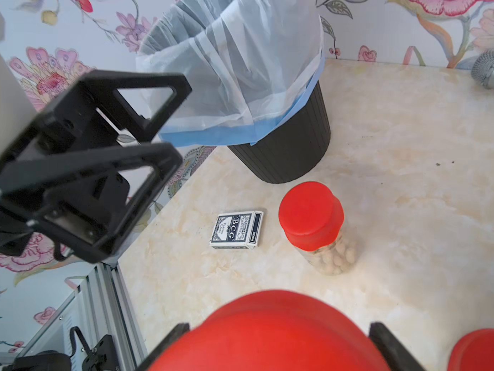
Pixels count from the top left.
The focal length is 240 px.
I'm wondering whether the red lid near <311, 210> is less wide than 100 mm. (Y/N) -> Y
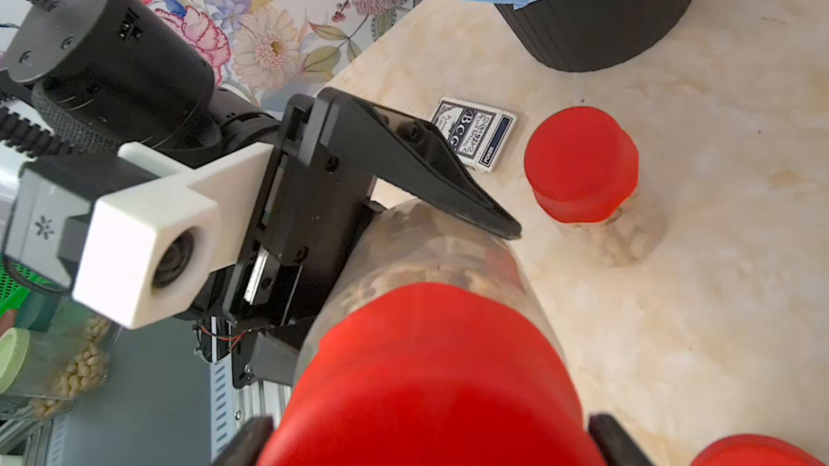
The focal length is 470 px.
I'm wondering whether the jar near <593, 196> is less wide than 100 mm. (Y/N) -> Y
